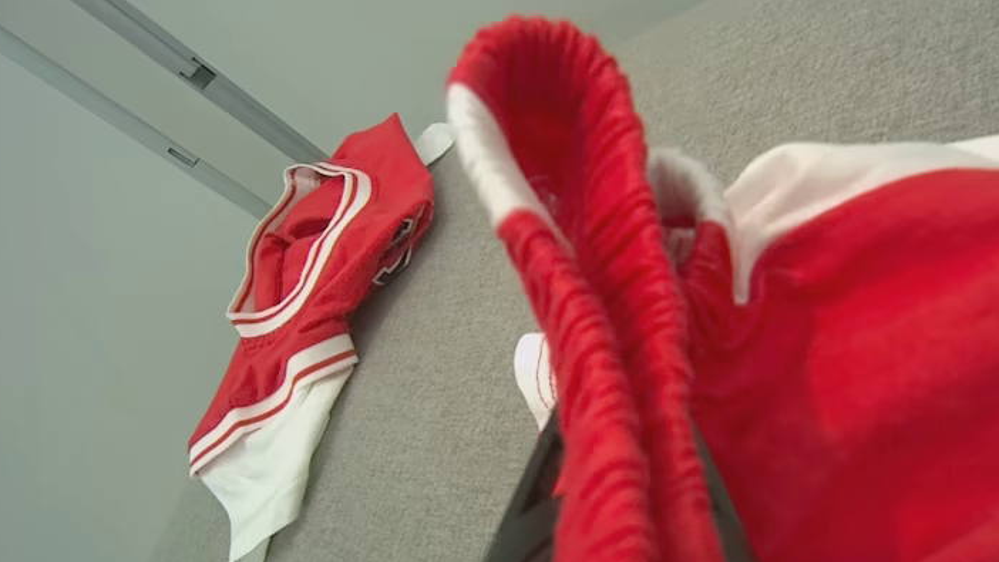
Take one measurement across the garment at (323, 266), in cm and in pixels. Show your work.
Real size ≈ 25.8 cm
Opposite edges: (219, 499), (391, 117)
Apparent size = sqrt((391 - 219)^2 + (499 - 117)^2) = 419 px
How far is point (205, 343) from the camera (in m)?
0.804
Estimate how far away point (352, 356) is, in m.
0.355
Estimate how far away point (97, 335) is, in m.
0.735
